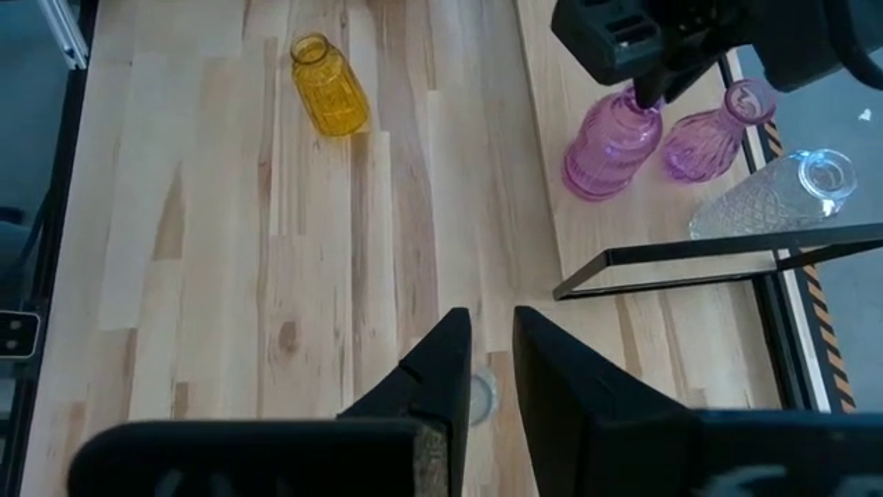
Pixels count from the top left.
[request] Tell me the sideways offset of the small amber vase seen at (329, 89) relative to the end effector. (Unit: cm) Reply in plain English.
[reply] I need to move sideways to line up with the small amber vase seen at (329, 89), and the move is 13.0 cm to the left.
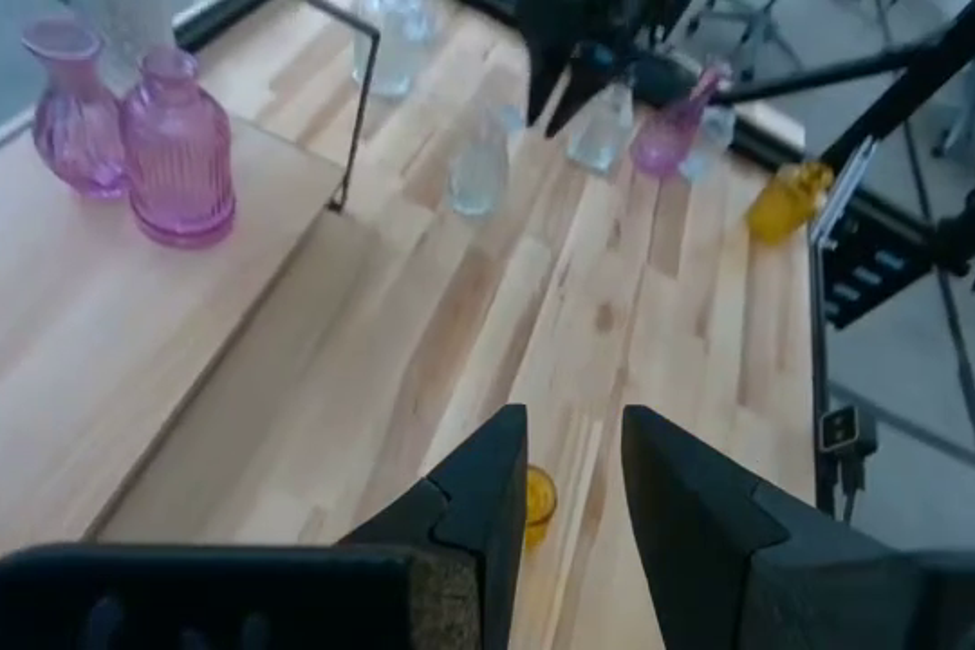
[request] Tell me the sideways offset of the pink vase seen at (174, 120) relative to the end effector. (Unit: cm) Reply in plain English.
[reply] I need to move sideways to line up with the pink vase seen at (174, 120), and the move is 22.0 cm to the left.
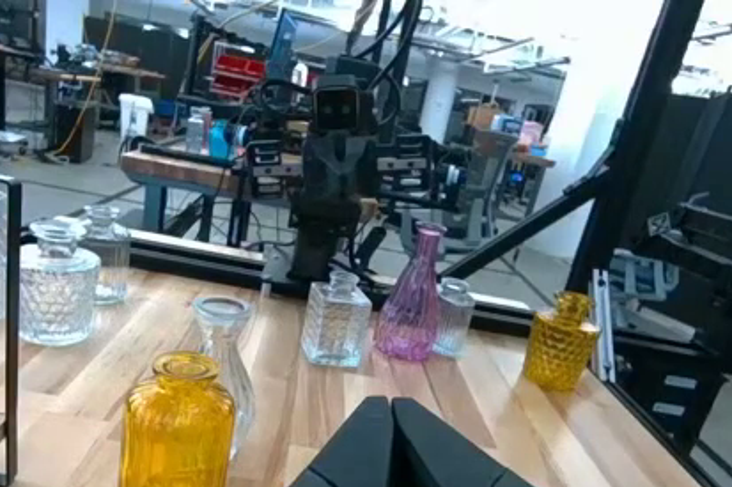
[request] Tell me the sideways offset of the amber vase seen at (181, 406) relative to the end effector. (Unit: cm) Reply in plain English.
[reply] I need to move sideways to line up with the amber vase seen at (181, 406), and the move is 9.6 cm to the left.
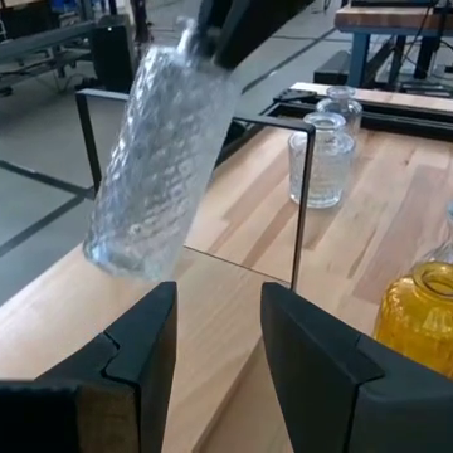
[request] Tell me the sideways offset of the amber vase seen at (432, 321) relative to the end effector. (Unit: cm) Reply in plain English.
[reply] I need to move sideways to line up with the amber vase seen at (432, 321), and the move is 13.7 cm to the right.
